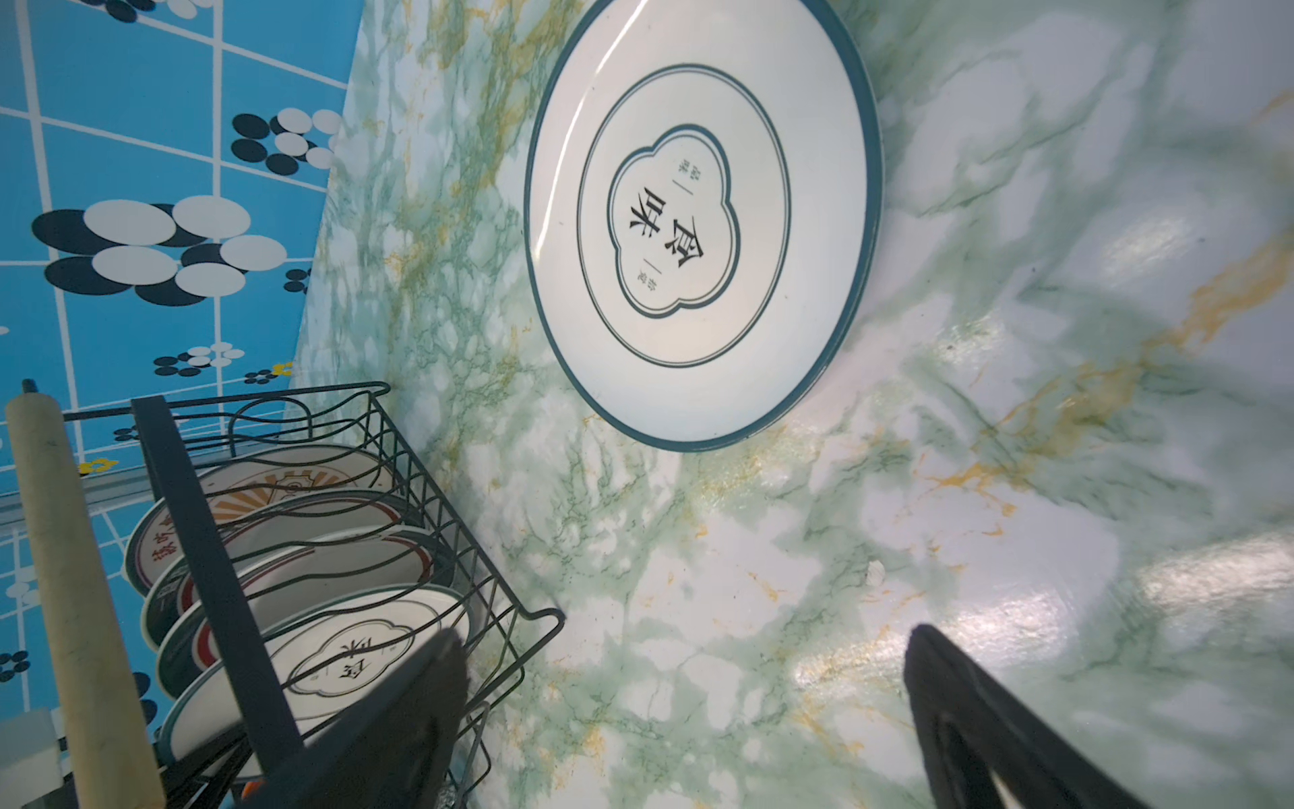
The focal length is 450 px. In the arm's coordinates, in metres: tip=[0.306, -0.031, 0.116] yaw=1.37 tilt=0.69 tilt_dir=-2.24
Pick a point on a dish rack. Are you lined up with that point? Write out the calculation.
Dish rack: at (509, 621)
Where the gripper would land if it went straight down: (839, 487)
Error right in the image: about -0.259 m
Error up in the image: about -0.170 m
Image right, in the arm's axes = (cos(yaw), sin(yaw)) = (cos(1.37), sin(1.37)) = (0.199, 0.980)
Image up, in the arm's axes = (-sin(yaw), cos(yaw)) = (-0.980, 0.199)
Move = error right * image right + error up * image up = -0.259 * (0.199, 0.980) + (-0.170) * (-0.980, 0.199) = (0.115, -0.288) m
Goal = tip + move = (0.306, -0.031) + (0.115, -0.288) = (0.421, -0.319) m
Length of the move = sqrt(0.115^2 + (-0.288)^2) = 0.310 m
Lined up (within 0.02 m)? 0.310 >= 0.02, so no
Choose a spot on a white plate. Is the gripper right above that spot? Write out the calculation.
White plate: at (307, 647)
Where the gripper would land if it went straight down: (839, 487)
Error right in the image: about -0.269 m
Error up in the image: about -0.117 m
Image right, in the arm's axes = (cos(yaw), sin(yaw)) = (cos(1.37), sin(1.37)) = (0.199, 0.980)
Image up, in the arm's axes = (-sin(yaw), cos(yaw)) = (-0.980, 0.199)
Move = error right * image right + error up * image up = -0.269 * (0.199, 0.980) + (-0.117) * (-0.980, 0.199) = (0.061, -0.287) m
Goal = tip + move = (0.306, -0.031) + (0.061, -0.287) = (0.367, -0.318) m
Length of the move = sqrt(0.061^2 + (-0.287)^2) = 0.293 m
Lined up (within 0.02 m)? 0.293 >= 0.02, so no
